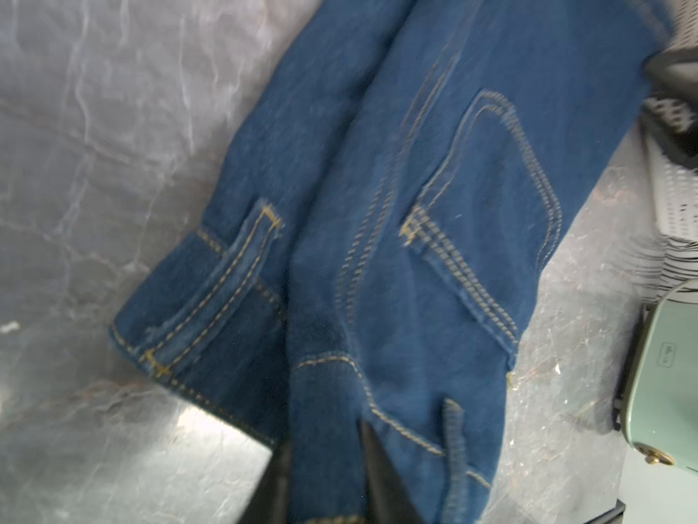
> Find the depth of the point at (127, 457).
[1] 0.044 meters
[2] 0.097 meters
[2]
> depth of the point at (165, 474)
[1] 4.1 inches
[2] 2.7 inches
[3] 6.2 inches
[1]
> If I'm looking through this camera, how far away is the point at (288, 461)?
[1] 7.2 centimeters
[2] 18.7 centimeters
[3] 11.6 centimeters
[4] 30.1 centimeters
[1]
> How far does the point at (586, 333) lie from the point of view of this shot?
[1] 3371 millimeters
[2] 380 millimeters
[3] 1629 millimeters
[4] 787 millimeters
[2]
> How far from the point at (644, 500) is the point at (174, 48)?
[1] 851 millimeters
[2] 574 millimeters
[1]
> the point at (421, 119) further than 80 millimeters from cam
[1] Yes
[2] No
[1]
